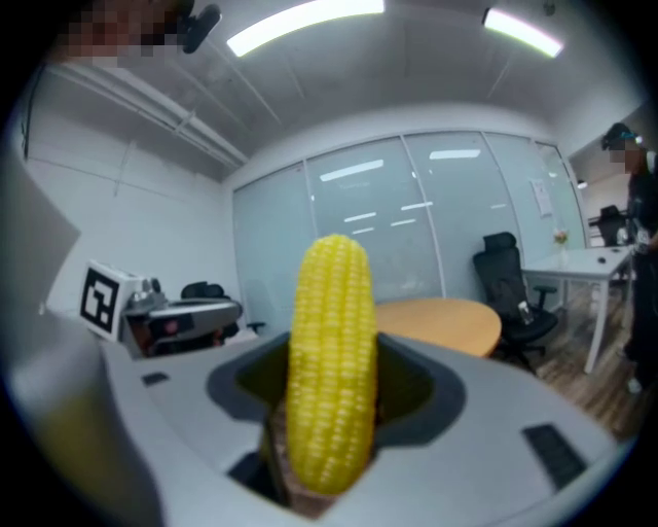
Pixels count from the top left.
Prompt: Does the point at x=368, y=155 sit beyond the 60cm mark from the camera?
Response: Yes.

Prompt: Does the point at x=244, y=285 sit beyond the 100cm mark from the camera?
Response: Yes.

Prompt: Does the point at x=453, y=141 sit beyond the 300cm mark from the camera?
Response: No.

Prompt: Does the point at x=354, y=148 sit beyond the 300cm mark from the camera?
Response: No.

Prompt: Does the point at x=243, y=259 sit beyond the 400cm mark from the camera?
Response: No.

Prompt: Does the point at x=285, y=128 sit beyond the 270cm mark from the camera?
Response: No.

